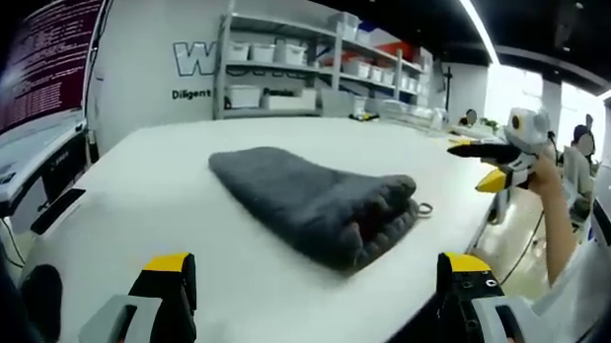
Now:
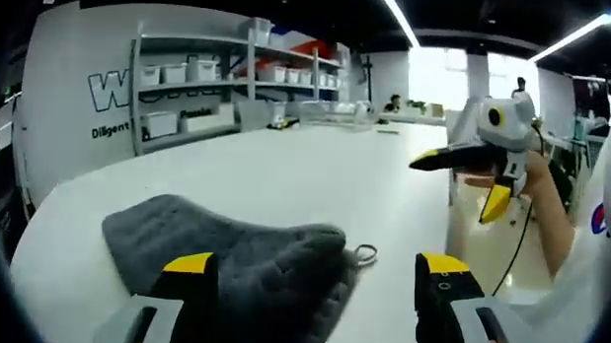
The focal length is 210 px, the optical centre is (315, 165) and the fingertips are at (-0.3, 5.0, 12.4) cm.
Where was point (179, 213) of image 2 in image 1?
[290, 158]
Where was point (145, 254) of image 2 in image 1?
[262, 180]
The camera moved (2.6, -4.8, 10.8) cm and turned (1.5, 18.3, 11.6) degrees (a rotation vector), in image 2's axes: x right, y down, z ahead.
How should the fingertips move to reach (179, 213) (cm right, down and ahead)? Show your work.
In image 1: (290, 158)
Lens distortion: too large to triangulate
Estimated depth ≈ 25.0 cm
Right of the camera ≈ -19.6 cm
Down from the camera ≈ 7.0 cm
From the fingertips = (right, down, depth) - fingertips = (-19.6, 7.0, 25.0) - (-0.3, 5.0, 12.4) = (-19.3, 2.0, 12.6) cm
Is that point where the fingertips would close? no
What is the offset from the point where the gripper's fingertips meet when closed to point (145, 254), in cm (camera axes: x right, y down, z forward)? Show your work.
In image 1: (262, 180)
Lens distortion: too large to triangulate
Estimated depth ≈ 15.9 cm
Right of the camera ≈ -18.8 cm
Down from the camera ≈ 10.0 cm
From the fingertips = (right, down, depth) - fingertips = (-18.8, 10.0, 15.9) - (-0.3, 5.0, 12.4) = (-18.5, 5.0, 3.5) cm
Is that point where the fingertips would close? no
